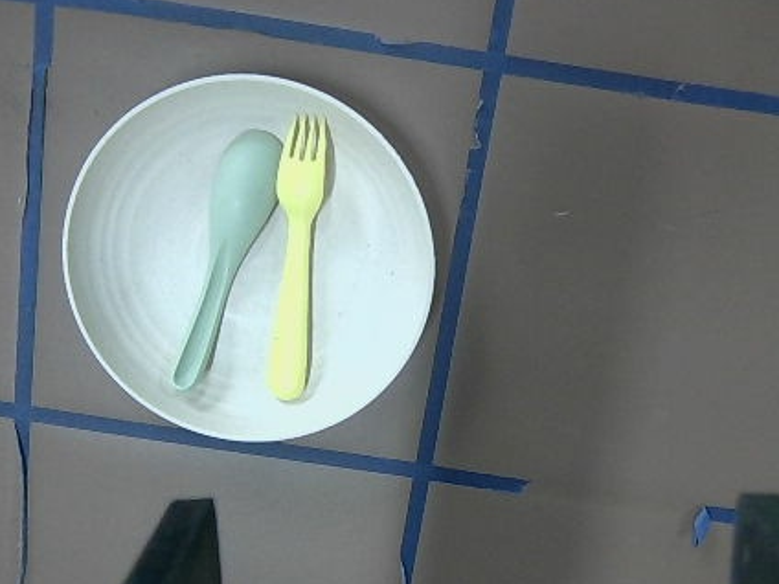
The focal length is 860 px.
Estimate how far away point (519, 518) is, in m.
0.52
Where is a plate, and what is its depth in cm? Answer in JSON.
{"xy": [136, 212], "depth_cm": 47.2}
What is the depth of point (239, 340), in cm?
49.3
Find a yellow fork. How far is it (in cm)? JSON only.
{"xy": [305, 147], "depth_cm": 45.3}
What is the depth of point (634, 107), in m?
0.46
